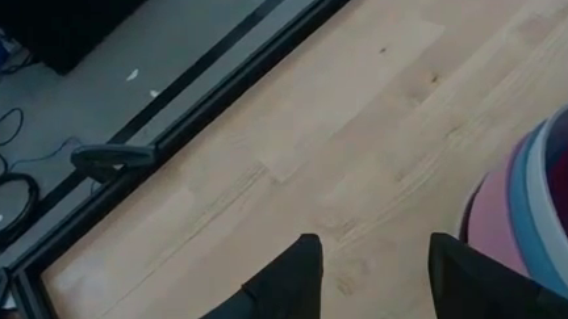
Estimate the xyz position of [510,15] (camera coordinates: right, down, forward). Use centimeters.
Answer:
(23.8, -15.2, 42.6)

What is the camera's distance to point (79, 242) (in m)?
0.489

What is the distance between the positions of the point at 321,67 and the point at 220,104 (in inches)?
4.82

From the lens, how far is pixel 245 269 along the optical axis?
39.9 centimetres

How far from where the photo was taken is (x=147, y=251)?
1.479ft

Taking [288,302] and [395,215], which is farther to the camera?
[395,215]

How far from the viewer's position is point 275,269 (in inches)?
3.27

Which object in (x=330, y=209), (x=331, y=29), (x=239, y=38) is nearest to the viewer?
(x=330, y=209)

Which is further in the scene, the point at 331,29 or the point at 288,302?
the point at 331,29

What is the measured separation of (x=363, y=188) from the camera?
39.3 centimetres

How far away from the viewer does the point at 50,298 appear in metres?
0.466

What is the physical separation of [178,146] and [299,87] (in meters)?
0.151

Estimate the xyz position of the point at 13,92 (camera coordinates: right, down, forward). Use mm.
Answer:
(-1191, -294, 2067)

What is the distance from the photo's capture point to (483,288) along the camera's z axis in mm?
71

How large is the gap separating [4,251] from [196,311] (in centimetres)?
149.5

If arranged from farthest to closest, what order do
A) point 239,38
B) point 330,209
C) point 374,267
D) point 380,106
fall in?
point 239,38
point 380,106
point 330,209
point 374,267

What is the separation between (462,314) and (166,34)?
196.3cm

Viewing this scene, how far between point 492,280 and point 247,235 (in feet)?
1.160

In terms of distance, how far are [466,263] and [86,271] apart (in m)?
0.465

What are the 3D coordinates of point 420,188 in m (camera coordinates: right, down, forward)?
(0.123, 0.026, 0.372)

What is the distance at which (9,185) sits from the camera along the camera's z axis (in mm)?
1741

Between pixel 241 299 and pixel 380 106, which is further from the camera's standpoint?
pixel 380 106

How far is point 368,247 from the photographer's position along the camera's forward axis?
0.364 meters
